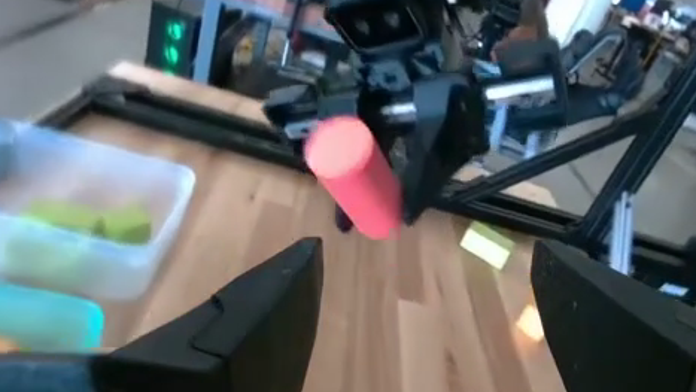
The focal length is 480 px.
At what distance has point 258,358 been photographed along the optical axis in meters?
0.067

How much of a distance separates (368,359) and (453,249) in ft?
0.771

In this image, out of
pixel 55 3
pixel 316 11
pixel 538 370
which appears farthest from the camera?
pixel 55 3

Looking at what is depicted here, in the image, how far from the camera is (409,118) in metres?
0.308

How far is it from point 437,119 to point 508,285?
0.378m

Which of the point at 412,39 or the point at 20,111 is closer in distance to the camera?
the point at 412,39

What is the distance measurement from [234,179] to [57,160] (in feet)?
0.623

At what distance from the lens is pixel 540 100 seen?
0.277 m

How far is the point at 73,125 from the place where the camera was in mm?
607

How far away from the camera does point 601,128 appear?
0.622 meters

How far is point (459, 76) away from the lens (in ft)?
0.933

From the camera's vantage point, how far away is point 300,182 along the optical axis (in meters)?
0.654

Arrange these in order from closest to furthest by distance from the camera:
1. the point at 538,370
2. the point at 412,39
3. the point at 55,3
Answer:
the point at 412,39, the point at 538,370, the point at 55,3

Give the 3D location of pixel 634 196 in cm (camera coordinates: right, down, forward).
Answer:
(41.9, 0.0, 66.9)

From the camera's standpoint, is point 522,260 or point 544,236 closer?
point 522,260

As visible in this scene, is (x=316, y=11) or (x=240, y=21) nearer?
(x=316, y=11)

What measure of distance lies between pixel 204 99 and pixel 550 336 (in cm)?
74.6

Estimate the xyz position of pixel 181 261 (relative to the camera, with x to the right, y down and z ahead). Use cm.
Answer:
(-15.6, 6.2, 47.5)

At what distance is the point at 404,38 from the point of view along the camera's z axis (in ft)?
0.912

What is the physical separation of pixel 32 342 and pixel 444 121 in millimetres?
310

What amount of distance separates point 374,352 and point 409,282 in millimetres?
117

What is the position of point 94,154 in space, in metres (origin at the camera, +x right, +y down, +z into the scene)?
(-0.243, -0.041, 0.488)

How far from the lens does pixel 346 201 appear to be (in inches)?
9.44
